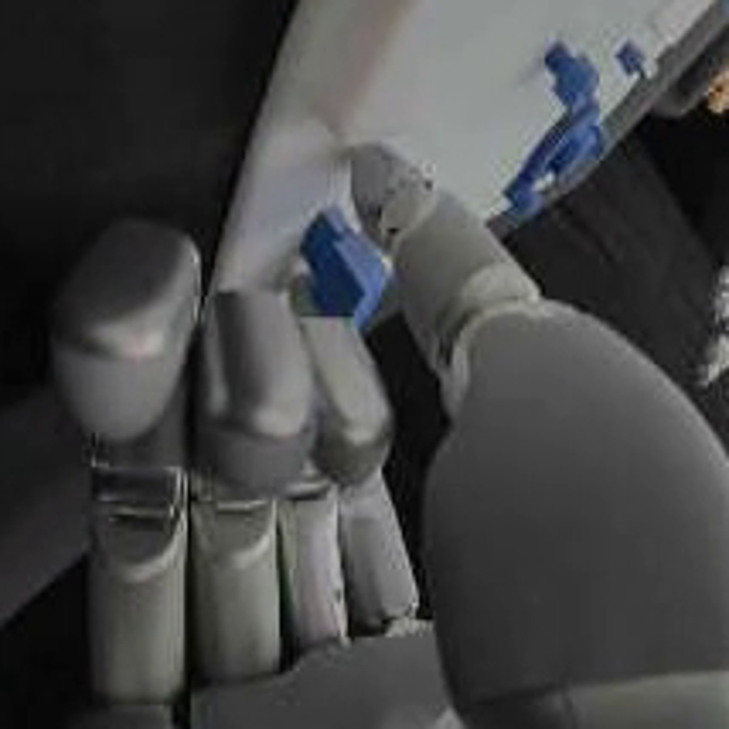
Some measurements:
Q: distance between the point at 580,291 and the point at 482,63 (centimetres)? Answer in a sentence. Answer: The 3D distance between the point at 580,291 and the point at 482,63 comes to 145.0 centimetres.
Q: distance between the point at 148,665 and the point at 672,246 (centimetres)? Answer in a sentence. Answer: The 3D distance between the point at 148,665 and the point at 672,246 comes to 239.5 centimetres.
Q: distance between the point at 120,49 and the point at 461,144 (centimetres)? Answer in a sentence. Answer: The 3D distance between the point at 120,49 and the point at 461,144 comes to 12.5 centimetres.
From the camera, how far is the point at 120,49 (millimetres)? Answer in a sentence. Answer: The camera sees the point at 120,49 at a depth of 57 millimetres.
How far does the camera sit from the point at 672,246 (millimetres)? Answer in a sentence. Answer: Measured from the camera, the point at 672,246 is 1862 millimetres away.
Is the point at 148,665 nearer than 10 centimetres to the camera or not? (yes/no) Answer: yes
